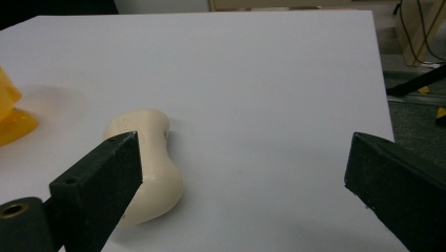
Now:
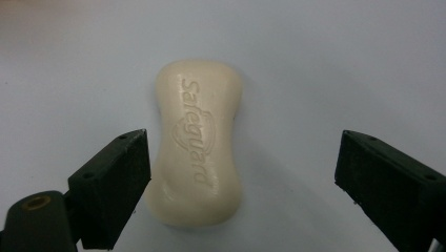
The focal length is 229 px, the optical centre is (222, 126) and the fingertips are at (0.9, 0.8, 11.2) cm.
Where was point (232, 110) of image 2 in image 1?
[159, 127]
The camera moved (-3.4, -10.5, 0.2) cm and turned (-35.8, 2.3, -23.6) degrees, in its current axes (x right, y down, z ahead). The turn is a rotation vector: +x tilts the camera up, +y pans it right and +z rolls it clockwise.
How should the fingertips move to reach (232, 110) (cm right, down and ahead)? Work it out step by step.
Same point in image 1: (159, 127)
Lens distortion: small
With the camera's turn undone = (159, 127) rotated by (35.8, -2.3, 23.6) degrees = (172, -74)
Shift in y = -74 - 110 = -184 px
Pixels from centre = -74 - 126 = -200 px
Depth = (focal length × move down - pixels from centre × move ahead) / shift = (229 × (-10.5) - (-200) × 0.2) / (-184) = (-2404.5 - (-40)) / (-184) = -2364.5 / (-184) = 12.9 cm
Right of the camera = (x - centre x) × depth / focal length = (232 - 222) × 12.9 / 229 = 0.6 cm
Down from the camera = (y - centre y) × depth / focal length = (110 - 126) × 12.9 / 229 = -0.9 cm
Offset = (right, down, depth) - fingertips = (0.6, -0.9, 12.9) - (0.9, 0.8, 11.2) = (-0.3, -1.7, 1.7) cm
Would closing now pinch that exact spot? no
